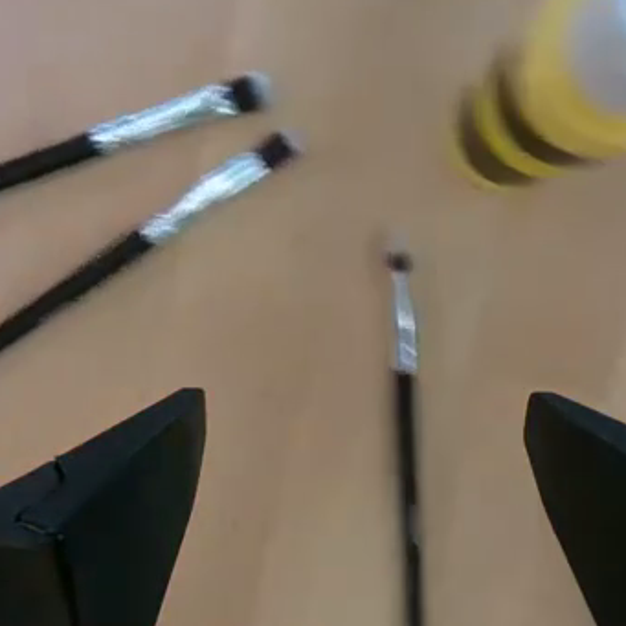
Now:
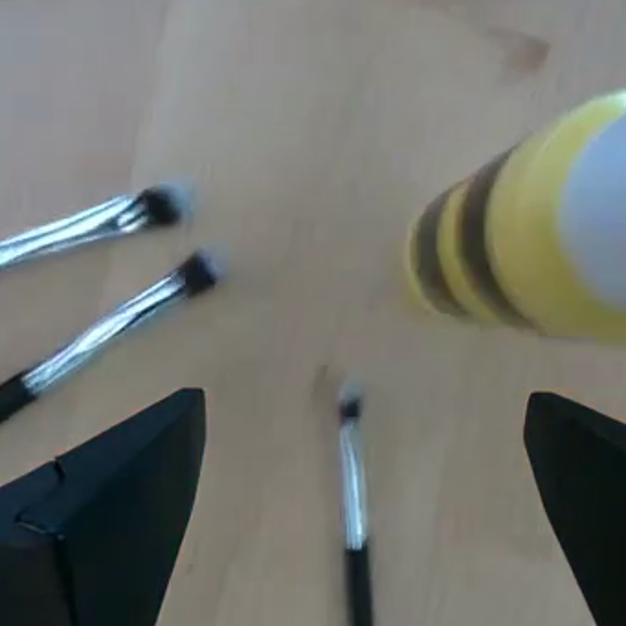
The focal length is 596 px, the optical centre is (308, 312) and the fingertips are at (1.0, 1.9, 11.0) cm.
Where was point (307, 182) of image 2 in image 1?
[367, 75]
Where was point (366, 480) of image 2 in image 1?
[415, 323]
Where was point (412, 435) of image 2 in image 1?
[454, 286]
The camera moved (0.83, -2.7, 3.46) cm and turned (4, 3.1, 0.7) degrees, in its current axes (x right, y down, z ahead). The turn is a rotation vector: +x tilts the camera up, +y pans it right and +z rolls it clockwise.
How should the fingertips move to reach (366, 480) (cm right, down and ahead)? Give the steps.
Match in image 1: (415, 323)
Lens distortion: small
Corrected for the turn = (415, 323) rotated by (-4, -3.1, -0.7) degrees = (383, 363)
Disparity in y = 363 - 480 = -117 px
Pixels from centre = 363 - 312 = 51 px
Depth = (focal length * move down - pixels from centre * move ahead) / disparity = (596 * (-2.7) - 51 * 3.46) / (-117) = (-1609.2 - 176.46) / (-117) = -1785.66 / (-117) = 15.3 cm
Right of the camera = (x - centre x) * depth / focal length = (366 - 308) * 15.3 / 596 = 1.5 cm
Down from the camera = (y - centre y) * depth / focal length = (480 - 312) * 15.3 / 596 = 4.3 cm
Offset = (right, down, depth) - fingertips = (1.5, 4.3, 15.3) - (1.0, 1.9, 11.0) = (0.5, 2.4, 4.3) cm
Between the fingers? no
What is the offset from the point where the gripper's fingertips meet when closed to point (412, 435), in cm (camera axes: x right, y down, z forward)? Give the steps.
Match in image 1: (454, 286)
Lens distortion: small
Corrected for the turn = (454, 286) rotated by (-4, -3.1, -0.7) degrees = (420, 326)
Disparity in y = 326 - 435 = -109 px
Pixels from centre = 326 - 312 = 14 px
Depth = (focal length * move down - pixels from centre * move ahead) / disparity = (596 * (-2.7) - 14 * 3.46) / (-109) = (-1609.2 - 48.44) / (-109) = -1657.64 / (-109) = 15.2 cm
Right of the camera = (x - centre x) * depth / focal length = (412 - 308) * 15.2 / 596 = 2.7 cm
Down from the camera = (y - centre y) * depth / focal length = (435 - 312) * 15.2 / 596 = 3.1 cm
Offset = (right, down, depth) - fingertips = (2.7, 3.1, 15.2) - (1.0, 1.9, 11.0) = (1.7, 1.2, 4.2) cm
Between the fingers? no
